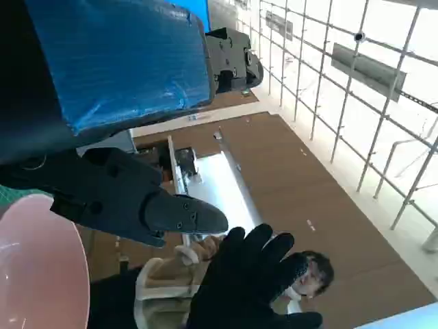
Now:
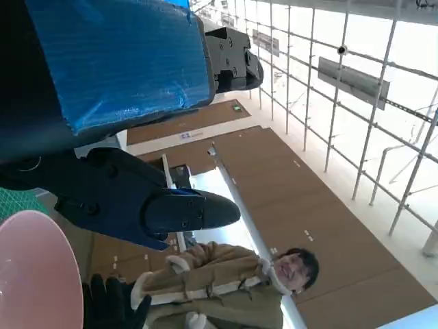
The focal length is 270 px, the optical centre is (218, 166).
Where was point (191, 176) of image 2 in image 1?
[196, 159]
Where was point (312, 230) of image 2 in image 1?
[315, 221]
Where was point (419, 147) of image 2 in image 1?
[431, 142]
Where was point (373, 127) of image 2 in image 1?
[384, 120]
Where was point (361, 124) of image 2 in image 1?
[372, 115]
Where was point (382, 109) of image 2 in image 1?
[396, 101]
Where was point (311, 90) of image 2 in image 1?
[322, 78]
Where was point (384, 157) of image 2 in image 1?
[393, 150]
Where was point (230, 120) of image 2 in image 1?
[238, 104]
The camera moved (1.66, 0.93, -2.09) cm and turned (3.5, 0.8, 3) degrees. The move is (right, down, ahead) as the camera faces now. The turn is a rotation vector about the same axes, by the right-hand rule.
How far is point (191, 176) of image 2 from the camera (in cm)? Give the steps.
In image 1: (196, 159)
Lens distortion: small
With the camera's turn undone = (196, 159) rotated by (-3.5, -0.8, -3) degrees = (192, 177)
Shift in x = 192 − 191 = 1 px, too small to triangulate
Estimated depth ≈ 329.5 cm
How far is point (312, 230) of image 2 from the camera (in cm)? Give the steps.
In image 1: (315, 221)
Lens distortion: small
With the camera's turn undone = (315, 221) rotated by (-3.5, -0.8, -3) degrees = (315, 233)
Shift in x = 315 − 312 = 3 px, too small to triangulate
Estimated depth ≈ 239.8 cm
